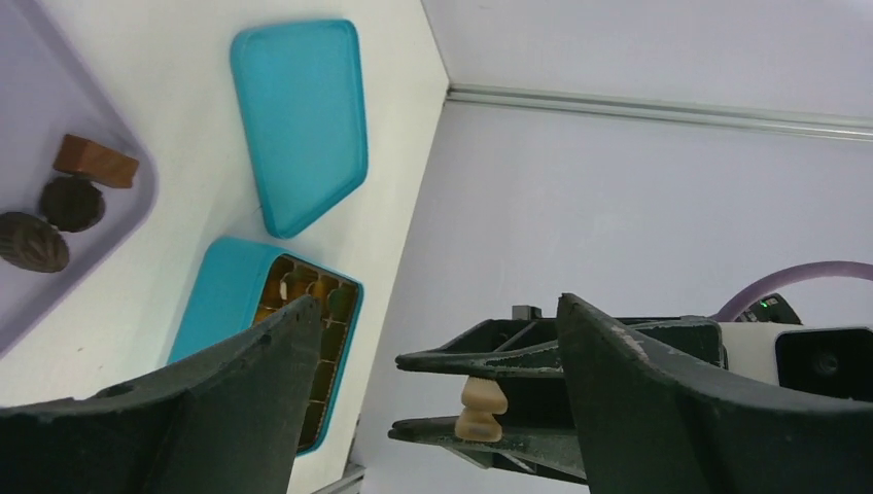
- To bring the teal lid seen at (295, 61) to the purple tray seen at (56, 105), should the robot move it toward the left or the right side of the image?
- left
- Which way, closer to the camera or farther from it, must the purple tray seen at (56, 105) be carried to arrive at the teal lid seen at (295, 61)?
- farther
